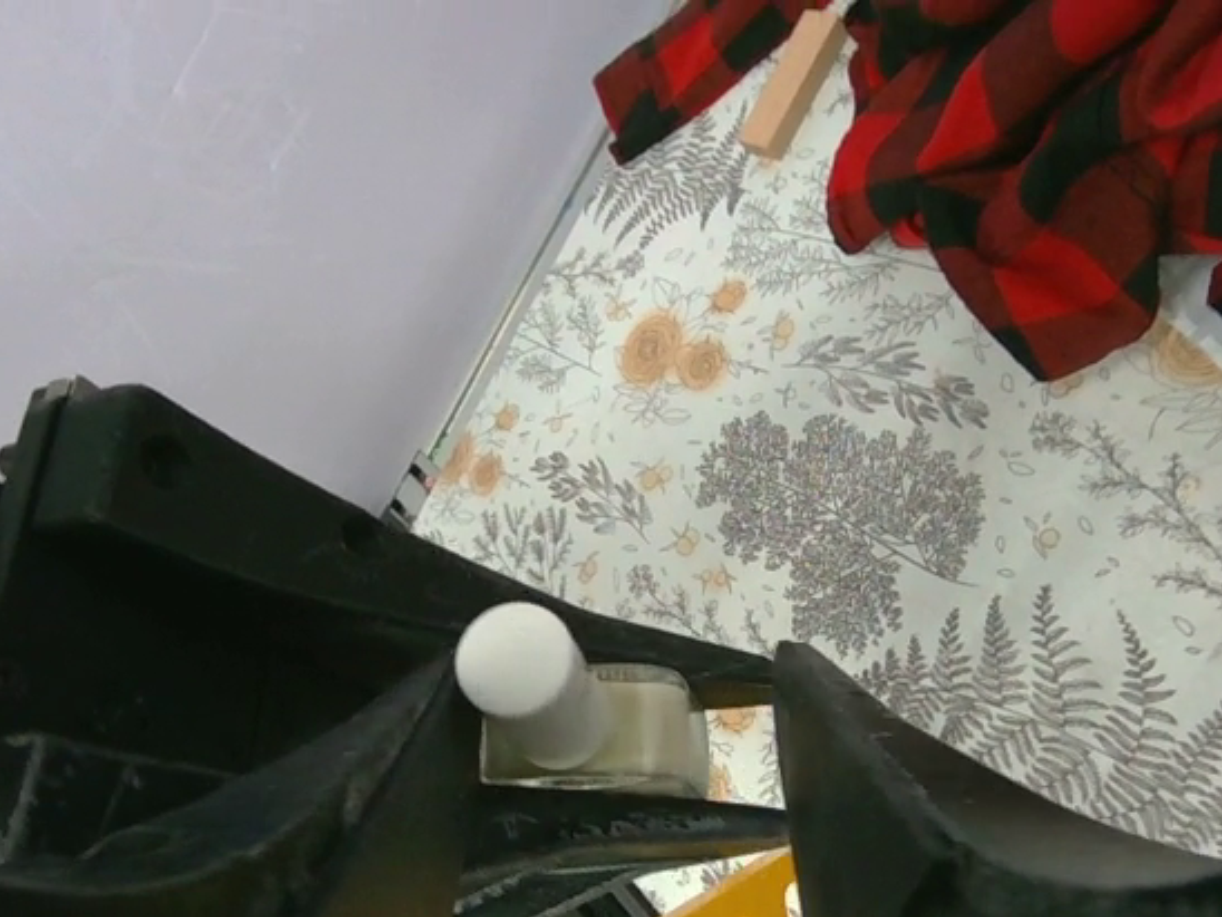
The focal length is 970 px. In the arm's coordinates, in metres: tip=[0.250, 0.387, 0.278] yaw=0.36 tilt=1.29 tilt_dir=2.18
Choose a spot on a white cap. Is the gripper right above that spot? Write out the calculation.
White cap: pixel (525, 679)
Going straight down, the gripper lands at: (657, 672)
Offset right in the picture ≈ 0.005 m (measured in the arm's xy plane; from this camera angle, the point appears left of the landing spot)
Offset up in the picture ≈ -0.006 m
Picture right, in the arm's axes = (cos(yaw), sin(yaw)) = (cos(0.36), sin(0.36)) = (0.936, 0.352)
Picture up, in the arm's axes = (-sin(yaw), cos(yaw)) = (-0.352, 0.936)
Move = offset right × picture right + offset up × picture up = 0.005 × (0.936, 0.352) + (-0.006) × (-0.352, 0.936) = (0.007, -0.004) m
Goal = tip + move = (0.250, 0.387) + (0.007, -0.004) = (0.257, 0.383) m
Length of the move = √(0.007² + (-0.004)²) = 0.008 m
Lined up (within 0.02 m)? 0.008 < 0.02, so yes
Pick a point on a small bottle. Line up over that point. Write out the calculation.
Small bottle: pixel (589, 726)
Going straight down, the gripper lands at: (657, 672)
Offset right in the picture ≈ -0.001 m
Offset up in the picture ≈ -0.009 m
Picture right, in the arm's axes = (cos(yaw), sin(yaw)) = (cos(0.36), sin(0.36)) = (0.936, 0.352)
Picture up, in the arm's axes = (-sin(yaw), cos(yaw)) = (-0.352, 0.936)
Move = offset right × picture right + offset up × picture up = -0.001 × (0.936, 0.352) + (-0.009) × (-0.352, 0.936) = (0.002, -0.009) m
Goal = tip + move = (0.250, 0.387) + (0.002, -0.009) = (0.252, 0.378) m
Length of the move = √(0.002² + (-0.009)²) = 0.009 m
Lined up before the move (within 0.02 m)? 0.009 < 0.02, so yes
